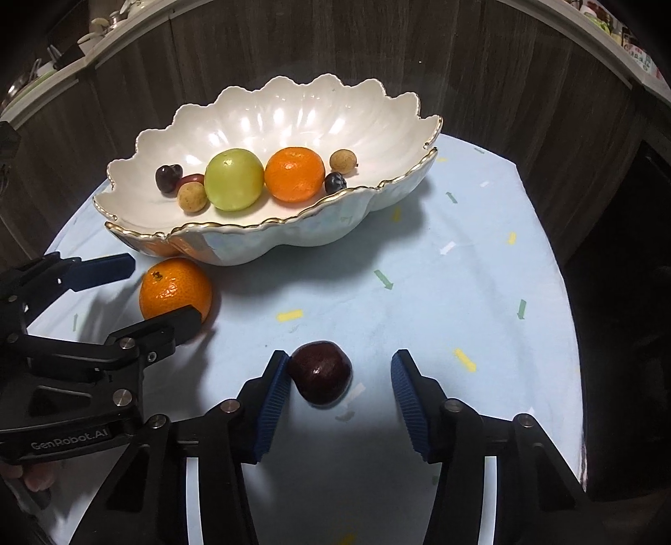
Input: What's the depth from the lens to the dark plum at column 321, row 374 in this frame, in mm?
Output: The camera is 106 millimetres from the dark plum at column 321, row 374.
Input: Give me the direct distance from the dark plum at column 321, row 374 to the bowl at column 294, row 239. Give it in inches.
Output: I'd say 2.5 inches.
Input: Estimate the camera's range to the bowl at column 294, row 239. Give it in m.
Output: Close to 0.122 metres.
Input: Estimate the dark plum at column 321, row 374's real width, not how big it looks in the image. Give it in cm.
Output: About 2.7 centimetres, judging by the image.
